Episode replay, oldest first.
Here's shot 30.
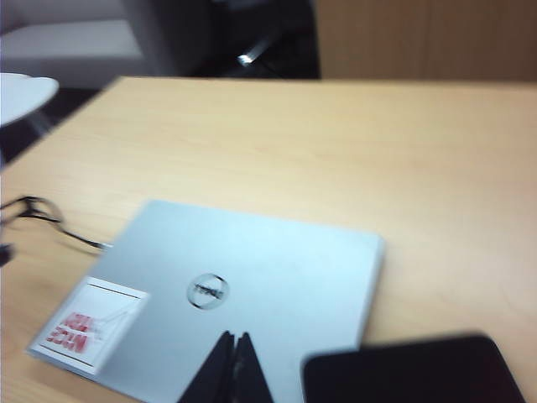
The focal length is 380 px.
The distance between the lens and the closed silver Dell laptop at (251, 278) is 405 millimetres.
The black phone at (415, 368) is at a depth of 319 millimetres.
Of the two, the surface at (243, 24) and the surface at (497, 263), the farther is the surface at (243, 24).
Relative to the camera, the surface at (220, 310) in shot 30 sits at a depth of 385 millimetres.
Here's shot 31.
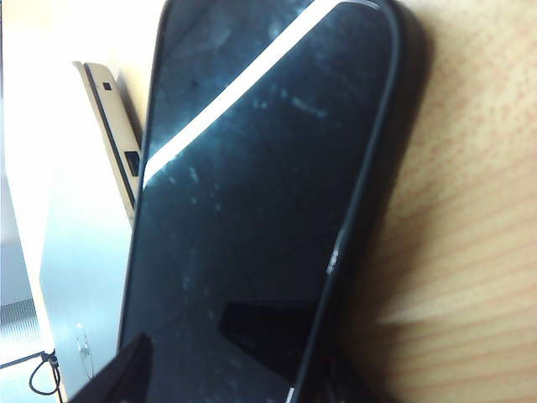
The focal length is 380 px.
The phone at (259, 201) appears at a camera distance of 85 millimetres.
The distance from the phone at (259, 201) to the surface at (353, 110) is 30 millimetres.
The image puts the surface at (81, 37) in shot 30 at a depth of 2398 millimetres.
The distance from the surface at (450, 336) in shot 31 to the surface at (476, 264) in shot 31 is 16 millimetres.
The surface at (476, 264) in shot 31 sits 67 millimetres from the camera.
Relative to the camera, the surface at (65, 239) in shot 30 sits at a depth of 539 millimetres.
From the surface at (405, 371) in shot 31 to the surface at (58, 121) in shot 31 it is 207 millimetres.
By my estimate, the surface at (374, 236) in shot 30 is 414 millimetres from the camera.
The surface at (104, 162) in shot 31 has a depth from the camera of 165 millimetres.
